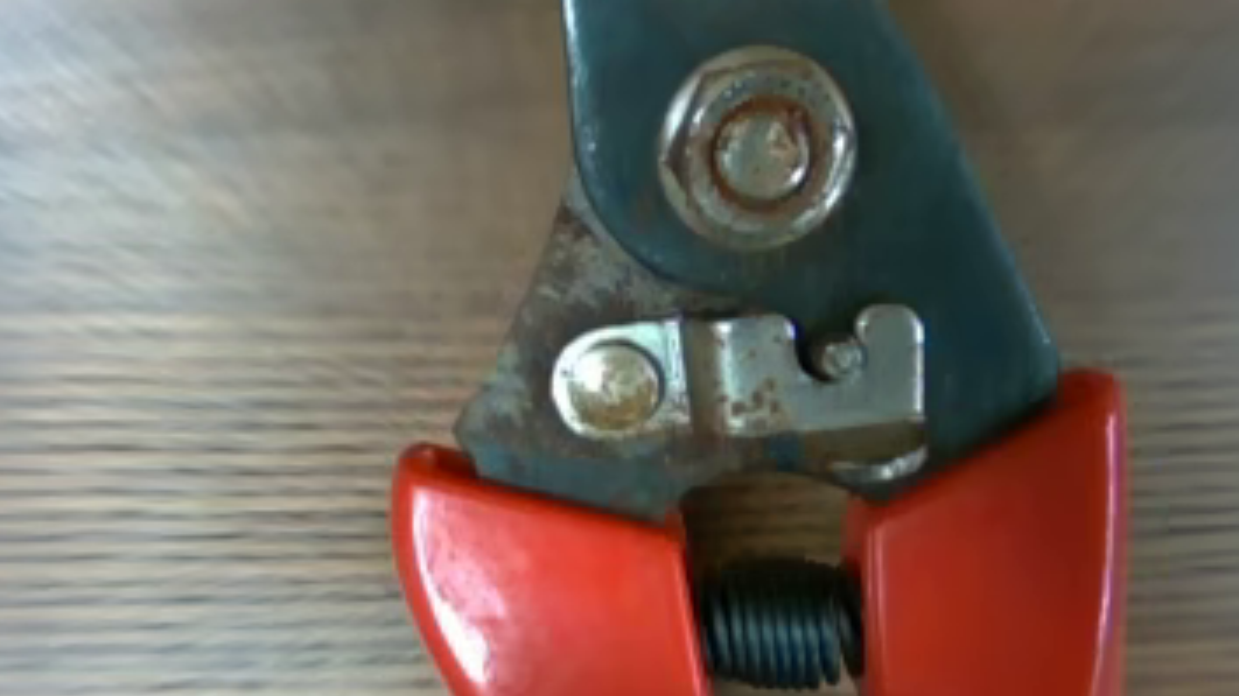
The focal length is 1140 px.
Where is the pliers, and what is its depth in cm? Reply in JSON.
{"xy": [775, 316], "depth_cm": 8.1}
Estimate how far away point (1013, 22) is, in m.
0.095
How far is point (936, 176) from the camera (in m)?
0.080
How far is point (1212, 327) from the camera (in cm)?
10.3
